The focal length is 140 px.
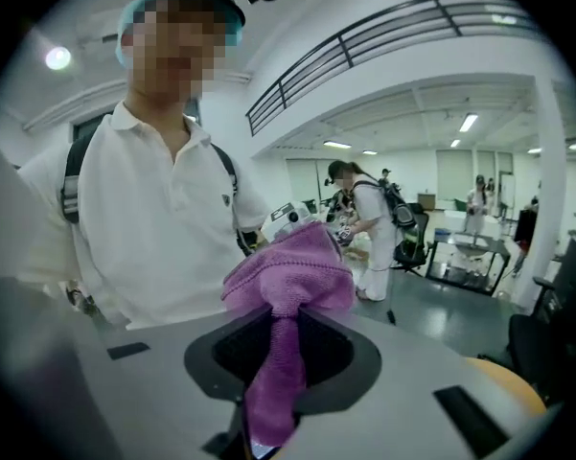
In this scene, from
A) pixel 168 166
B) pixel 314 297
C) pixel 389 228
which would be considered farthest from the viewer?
pixel 389 228

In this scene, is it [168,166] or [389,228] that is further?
[389,228]

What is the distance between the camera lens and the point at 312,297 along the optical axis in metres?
0.10

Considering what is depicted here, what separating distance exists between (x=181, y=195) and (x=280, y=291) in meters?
0.25

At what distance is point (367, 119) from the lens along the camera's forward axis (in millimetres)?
2209

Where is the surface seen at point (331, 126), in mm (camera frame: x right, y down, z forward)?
(869, -2078, 2502)

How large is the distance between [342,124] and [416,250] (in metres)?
2.69

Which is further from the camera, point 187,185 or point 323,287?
point 187,185

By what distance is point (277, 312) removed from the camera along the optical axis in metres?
0.09

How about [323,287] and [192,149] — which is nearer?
[323,287]

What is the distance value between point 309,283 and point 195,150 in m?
0.31

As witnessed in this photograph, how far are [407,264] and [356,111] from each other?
8.593ft

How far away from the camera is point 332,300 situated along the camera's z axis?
10.2 cm

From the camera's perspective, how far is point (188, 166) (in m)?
0.23

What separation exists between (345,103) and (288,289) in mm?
2451

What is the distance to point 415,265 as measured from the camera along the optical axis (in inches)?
64.40

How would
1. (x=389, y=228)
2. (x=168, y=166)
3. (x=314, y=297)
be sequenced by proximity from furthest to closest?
(x=389, y=228) → (x=168, y=166) → (x=314, y=297)

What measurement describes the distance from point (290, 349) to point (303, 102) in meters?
3.01

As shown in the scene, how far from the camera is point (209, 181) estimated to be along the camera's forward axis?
27.3 cm

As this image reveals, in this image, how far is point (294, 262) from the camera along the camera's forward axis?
103 mm

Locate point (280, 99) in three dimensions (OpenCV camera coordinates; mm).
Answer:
(-158, -2818, 2495)

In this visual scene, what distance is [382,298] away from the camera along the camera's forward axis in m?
1.33

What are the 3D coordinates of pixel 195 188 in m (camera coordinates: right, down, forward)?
(-0.180, -0.082, 0.247)
